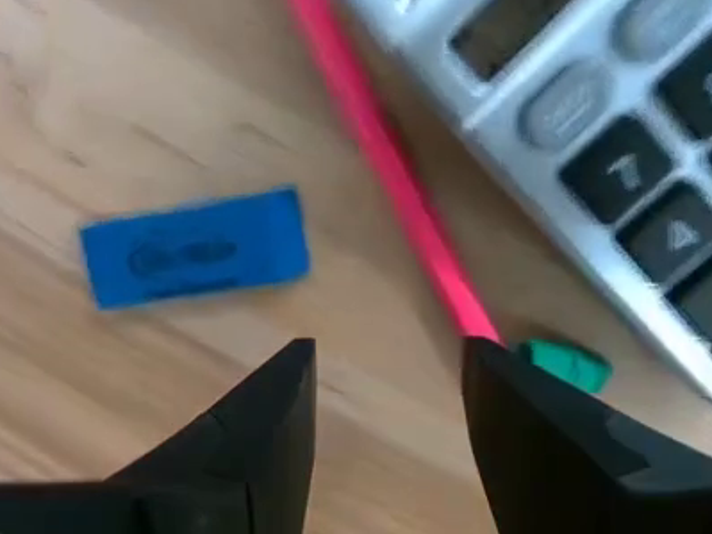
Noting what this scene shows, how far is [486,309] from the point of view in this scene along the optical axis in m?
0.137

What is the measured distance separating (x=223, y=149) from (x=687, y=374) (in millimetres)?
117

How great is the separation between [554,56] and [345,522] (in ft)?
0.398

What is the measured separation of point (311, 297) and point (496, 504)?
0.214 feet

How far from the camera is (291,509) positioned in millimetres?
79

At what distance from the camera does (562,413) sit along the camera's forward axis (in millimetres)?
74

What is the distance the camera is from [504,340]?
139mm

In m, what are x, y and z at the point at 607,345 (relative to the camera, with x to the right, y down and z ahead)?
(0.060, 0.019, 0.138)

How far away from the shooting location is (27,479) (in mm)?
150

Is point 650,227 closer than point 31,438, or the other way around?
point 650,227

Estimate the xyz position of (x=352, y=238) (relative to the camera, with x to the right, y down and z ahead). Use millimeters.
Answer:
(-1, -7, 134)

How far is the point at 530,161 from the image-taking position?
11.3 cm

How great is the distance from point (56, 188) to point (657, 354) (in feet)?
0.481

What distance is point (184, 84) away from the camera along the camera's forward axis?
0.127m

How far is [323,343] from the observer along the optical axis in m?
0.140

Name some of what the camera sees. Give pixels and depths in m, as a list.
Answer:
- calculator [687, 136]: 0.111 m
- blue eraser [197, 247]: 0.135 m
- red pen [373, 136]: 0.126 m

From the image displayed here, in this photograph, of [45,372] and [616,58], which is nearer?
[616,58]

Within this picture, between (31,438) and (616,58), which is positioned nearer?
(616,58)
